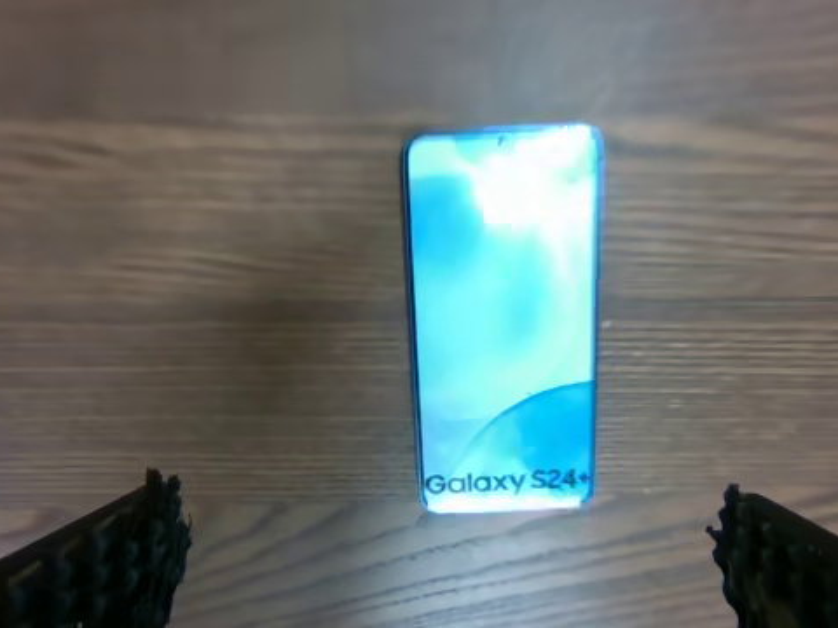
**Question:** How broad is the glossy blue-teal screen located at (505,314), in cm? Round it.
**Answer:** 8 cm

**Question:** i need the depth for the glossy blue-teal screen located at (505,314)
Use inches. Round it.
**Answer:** 9 in

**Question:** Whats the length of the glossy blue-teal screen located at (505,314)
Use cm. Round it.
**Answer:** 16 cm

